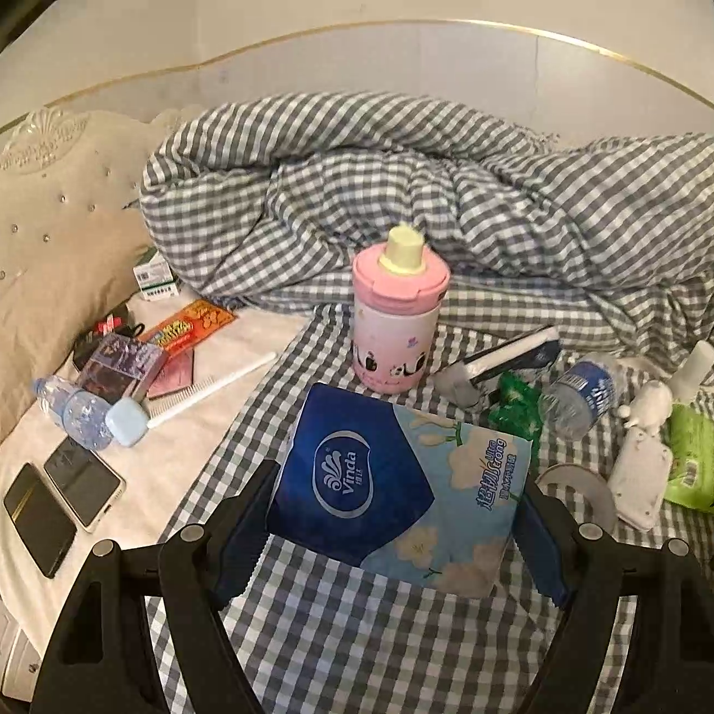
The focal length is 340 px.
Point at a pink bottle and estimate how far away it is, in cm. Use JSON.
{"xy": [401, 281], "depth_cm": 26.2}
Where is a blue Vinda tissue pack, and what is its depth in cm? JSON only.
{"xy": [389, 489], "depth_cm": 9.1}
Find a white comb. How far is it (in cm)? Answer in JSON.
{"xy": [166, 407], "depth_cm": 32.7}
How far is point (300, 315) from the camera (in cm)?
43.9
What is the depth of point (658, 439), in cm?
29.0
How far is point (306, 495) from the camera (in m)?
0.091
